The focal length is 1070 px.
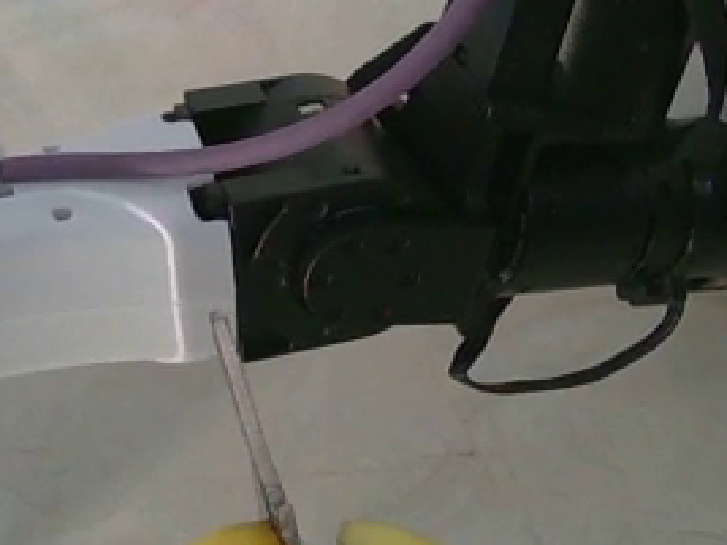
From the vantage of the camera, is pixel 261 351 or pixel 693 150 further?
pixel 693 150

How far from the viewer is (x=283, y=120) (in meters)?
0.312

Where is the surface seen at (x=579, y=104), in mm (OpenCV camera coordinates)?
(60, -48, 302)

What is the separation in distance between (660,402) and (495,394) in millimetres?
68

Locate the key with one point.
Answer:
[256, 443]

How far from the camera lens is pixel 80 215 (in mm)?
272

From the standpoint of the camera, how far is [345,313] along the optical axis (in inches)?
11.79

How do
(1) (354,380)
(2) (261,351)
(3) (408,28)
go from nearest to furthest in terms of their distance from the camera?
(2) (261,351), (1) (354,380), (3) (408,28)

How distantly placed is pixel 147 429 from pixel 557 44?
31.6cm

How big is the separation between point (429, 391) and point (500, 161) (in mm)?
191

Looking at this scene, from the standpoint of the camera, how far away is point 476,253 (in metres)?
0.303

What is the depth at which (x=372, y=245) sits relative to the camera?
28.9 cm

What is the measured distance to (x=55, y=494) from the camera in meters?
0.520

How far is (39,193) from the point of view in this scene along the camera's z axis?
0.279 m

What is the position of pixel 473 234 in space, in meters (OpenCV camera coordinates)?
(0.030, -0.011, 0.299)

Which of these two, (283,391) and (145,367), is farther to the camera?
(145,367)

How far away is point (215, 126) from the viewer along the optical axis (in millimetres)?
311

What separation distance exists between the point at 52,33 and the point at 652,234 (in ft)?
2.200
